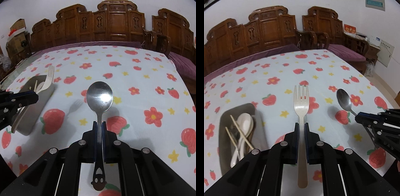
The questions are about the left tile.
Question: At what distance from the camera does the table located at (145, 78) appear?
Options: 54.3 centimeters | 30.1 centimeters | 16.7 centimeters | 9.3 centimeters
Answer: 30.1 centimeters

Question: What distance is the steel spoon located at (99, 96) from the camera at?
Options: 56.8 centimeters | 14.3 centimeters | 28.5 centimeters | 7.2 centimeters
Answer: 14.3 centimeters

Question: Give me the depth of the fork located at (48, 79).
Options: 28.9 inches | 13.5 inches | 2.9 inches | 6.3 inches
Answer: 6.3 inches

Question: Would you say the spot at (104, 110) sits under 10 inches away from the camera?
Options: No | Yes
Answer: Yes

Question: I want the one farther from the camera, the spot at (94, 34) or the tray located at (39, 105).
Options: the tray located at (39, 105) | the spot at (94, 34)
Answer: the spot at (94, 34)

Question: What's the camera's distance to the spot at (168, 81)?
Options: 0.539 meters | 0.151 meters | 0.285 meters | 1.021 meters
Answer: 0.285 meters

